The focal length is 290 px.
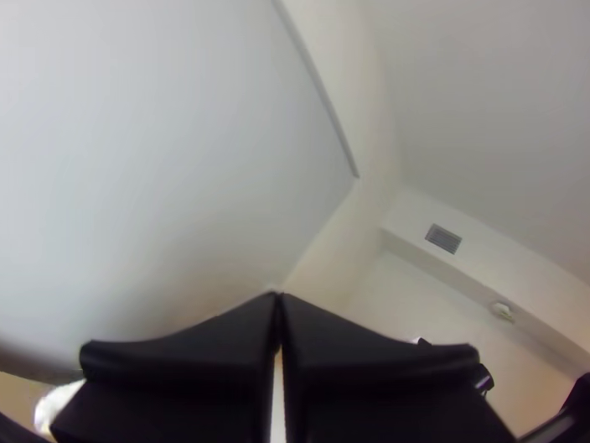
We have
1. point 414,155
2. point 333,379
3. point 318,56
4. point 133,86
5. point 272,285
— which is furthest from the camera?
point 414,155

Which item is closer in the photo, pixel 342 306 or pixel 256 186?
pixel 256 186

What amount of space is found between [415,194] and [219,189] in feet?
4.999

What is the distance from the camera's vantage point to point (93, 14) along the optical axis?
387 mm

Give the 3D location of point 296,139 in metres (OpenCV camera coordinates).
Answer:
(0.006, -0.290, 0.998)

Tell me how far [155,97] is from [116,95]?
0.334 feet

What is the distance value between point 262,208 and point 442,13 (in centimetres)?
100.5

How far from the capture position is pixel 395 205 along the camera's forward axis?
1.951 m

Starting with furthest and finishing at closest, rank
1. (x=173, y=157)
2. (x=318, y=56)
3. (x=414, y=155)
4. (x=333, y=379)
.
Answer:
(x=414, y=155)
(x=318, y=56)
(x=173, y=157)
(x=333, y=379)

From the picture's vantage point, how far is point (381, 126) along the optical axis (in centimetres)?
138.0

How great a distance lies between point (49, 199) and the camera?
1.606ft

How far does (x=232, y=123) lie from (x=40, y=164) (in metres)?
0.534

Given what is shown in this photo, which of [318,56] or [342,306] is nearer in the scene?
[318,56]

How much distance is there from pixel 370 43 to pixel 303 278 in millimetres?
1149

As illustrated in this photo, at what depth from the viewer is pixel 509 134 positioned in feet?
3.208

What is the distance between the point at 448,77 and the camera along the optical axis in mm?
988

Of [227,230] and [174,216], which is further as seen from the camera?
[227,230]

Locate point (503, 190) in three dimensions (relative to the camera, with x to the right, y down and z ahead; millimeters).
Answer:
(1128, -168, 1260)

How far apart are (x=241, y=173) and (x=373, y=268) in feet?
5.064

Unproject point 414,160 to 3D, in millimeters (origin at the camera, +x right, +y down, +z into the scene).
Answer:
(734, -371, 1641)

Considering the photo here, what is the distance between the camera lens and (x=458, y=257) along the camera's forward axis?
63.78 inches

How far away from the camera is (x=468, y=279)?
1601mm

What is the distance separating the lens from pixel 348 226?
152.9 centimetres
